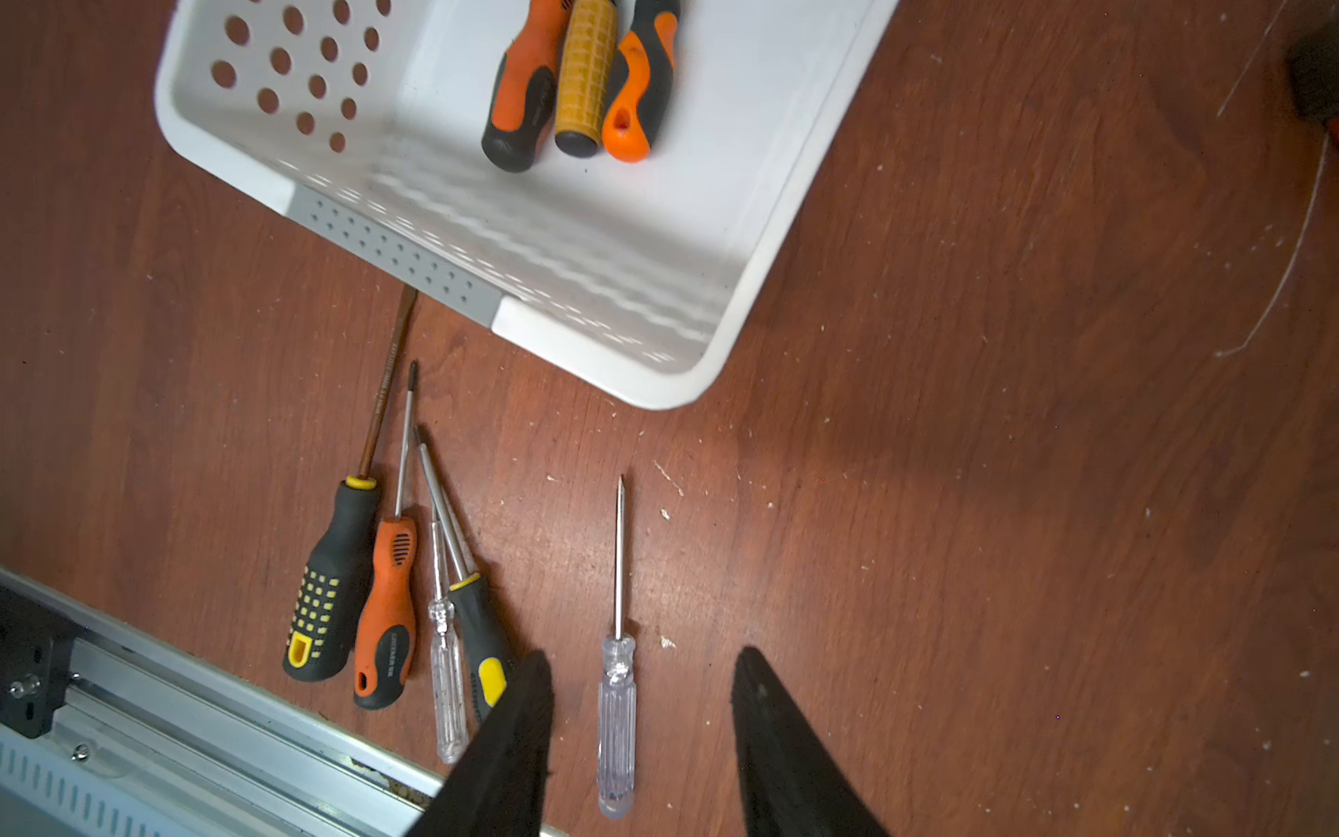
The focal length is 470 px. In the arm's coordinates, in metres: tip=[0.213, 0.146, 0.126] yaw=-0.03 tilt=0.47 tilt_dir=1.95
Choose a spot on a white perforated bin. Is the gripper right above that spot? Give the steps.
White perforated bin: pixel (323, 100)
Where the gripper would land: (692, 518)
Offset right in the image ≈ -0.154 m
Offset up in the image ≈ 0.169 m
Image right, in the arm's axes = (cos(yaw), sin(yaw)) = (cos(-0.03), sin(-0.03)) = (1.000, -0.030)
Image up, in the arm's axes = (-sin(yaw), cos(yaw)) = (0.030, 1.000)
Move = offset right · image right + offset up · image up = -0.154 · (1.000, -0.030) + 0.169 · (0.030, 1.000) = (-0.149, 0.174) m
New position = tip + move = (0.213, 0.146) + (-0.149, 0.174) = (0.064, 0.320) m
Length of the move = √((-0.149)² + 0.174²) = 0.229 m
Lined up (within 0.02 m)? 0.229 ≥ 0.02, so no
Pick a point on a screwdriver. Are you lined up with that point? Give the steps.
Screwdriver: pixel (616, 768)
Where the gripper would land: (692, 518)
Offset right in the image ≈ -0.035 m
Offset up in the image ≈ -0.110 m
Image right, in the arm's axes = (cos(yaw), sin(yaw)) = (cos(-0.03), sin(-0.03)) = (1.000, -0.030)
Image up, in the arm's axes = (-sin(yaw), cos(yaw)) = (0.030, 1.000)
Move = offset right · image right + offset up · image up = -0.035 · (1.000, -0.030) + (-0.110) · (0.030, 1.000) = (-0.038, -0.109) m
New position = tip + move = (0.213, 0.146) + (-0.038, -0.109) = (0.175, 0.037) m
Length of the move = √((-0.038)² + (-0.109)²) = 0.115 m
Lined up (within 0.02 m)? 0.115 ≥ 0.02, so no
